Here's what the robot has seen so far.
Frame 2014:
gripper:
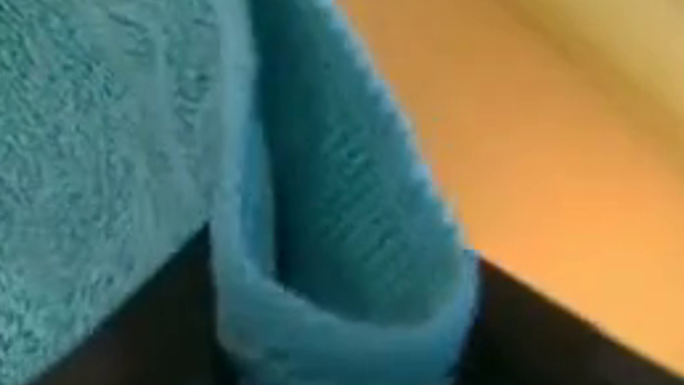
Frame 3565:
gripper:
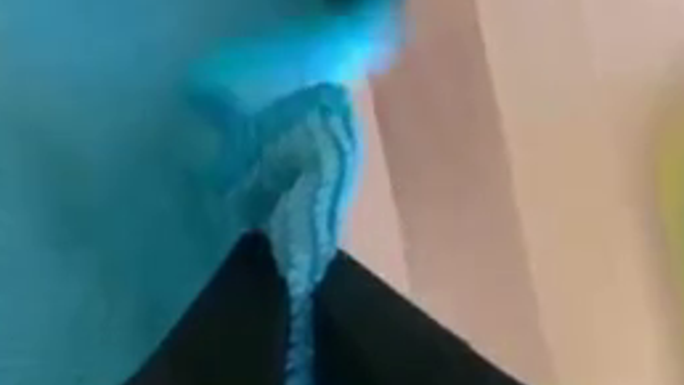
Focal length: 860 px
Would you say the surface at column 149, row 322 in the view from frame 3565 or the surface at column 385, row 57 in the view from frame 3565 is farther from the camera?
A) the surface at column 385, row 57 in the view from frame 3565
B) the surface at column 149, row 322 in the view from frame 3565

A

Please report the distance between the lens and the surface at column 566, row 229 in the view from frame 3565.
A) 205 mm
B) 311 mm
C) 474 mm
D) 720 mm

B

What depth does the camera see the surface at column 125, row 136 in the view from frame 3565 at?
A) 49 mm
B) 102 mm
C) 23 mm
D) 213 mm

D

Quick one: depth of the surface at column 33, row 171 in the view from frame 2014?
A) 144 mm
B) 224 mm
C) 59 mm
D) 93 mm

A

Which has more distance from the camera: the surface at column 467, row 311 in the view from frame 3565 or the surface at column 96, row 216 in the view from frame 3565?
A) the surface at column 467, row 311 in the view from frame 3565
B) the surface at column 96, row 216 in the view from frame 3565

A

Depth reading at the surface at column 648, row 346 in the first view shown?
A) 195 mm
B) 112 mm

A

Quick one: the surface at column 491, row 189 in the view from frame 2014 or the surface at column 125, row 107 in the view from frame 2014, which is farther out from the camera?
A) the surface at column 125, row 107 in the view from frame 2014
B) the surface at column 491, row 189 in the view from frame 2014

B

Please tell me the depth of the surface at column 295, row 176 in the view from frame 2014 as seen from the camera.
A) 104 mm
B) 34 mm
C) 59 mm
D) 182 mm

A

